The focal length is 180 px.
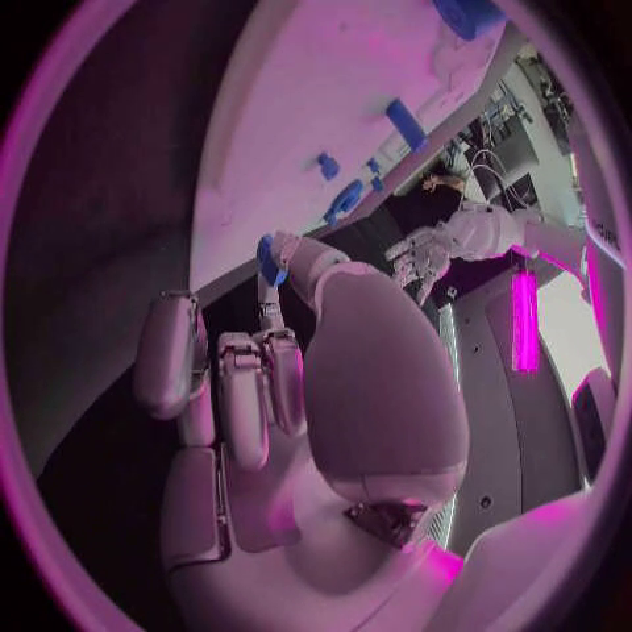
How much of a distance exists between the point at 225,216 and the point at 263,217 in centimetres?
4.8

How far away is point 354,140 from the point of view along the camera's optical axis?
12.2cm

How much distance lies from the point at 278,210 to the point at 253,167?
0.082m

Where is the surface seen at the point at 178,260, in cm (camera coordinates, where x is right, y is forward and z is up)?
(-10.4, 11.5, 3.5)

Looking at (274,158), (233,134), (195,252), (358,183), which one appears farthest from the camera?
(358,183)

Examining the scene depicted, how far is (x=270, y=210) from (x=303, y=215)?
0.082 m

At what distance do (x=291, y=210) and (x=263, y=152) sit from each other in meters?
0.110

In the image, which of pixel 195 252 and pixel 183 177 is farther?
pixel 195 252

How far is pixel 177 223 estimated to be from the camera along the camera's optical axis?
3.46 inches

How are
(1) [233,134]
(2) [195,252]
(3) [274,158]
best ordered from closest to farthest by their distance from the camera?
(1) [233,134] → (3) [274,158] → (2) [195,252]

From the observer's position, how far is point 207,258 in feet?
0.452

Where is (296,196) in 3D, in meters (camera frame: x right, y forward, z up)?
(-0.014, 0.162, 0.095)

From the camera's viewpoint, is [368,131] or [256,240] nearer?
[368,131]

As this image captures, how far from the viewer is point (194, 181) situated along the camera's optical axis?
7.5cm

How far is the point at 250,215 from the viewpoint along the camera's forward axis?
13.4 cm

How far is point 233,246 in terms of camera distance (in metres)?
0.158

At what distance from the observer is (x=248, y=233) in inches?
6.20

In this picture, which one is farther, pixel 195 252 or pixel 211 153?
pixel 195 252

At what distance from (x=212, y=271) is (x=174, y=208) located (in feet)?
0.291

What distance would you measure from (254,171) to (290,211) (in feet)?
0.333

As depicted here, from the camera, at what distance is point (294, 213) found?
196mm

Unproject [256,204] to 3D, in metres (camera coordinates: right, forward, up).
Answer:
(-0.043, 0.125, 0.070)

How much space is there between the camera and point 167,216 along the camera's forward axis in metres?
0.078
